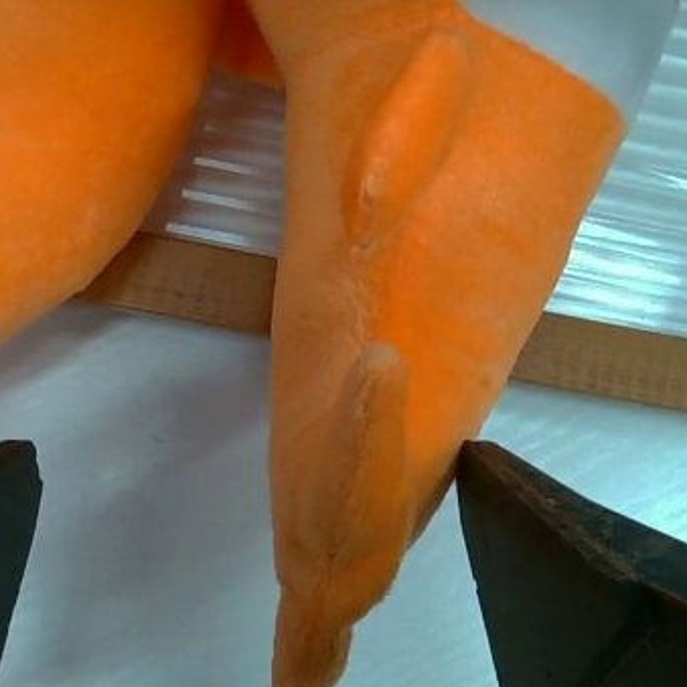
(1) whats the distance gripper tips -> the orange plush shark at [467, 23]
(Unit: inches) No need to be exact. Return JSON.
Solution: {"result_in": 3}
